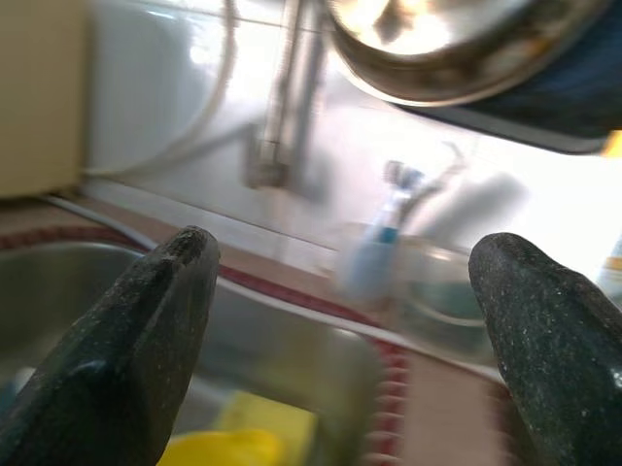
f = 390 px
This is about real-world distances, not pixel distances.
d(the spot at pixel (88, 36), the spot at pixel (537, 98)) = 529 millimetres
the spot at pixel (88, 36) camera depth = 504 millimetres
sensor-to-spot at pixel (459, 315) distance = 330 millimetres
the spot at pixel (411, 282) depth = 350 millimetres
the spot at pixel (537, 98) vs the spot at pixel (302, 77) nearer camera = The spot at pixel (537, 98)
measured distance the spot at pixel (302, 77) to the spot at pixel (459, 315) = 301 millimetres
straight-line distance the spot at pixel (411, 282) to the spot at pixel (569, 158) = 205 millimetres
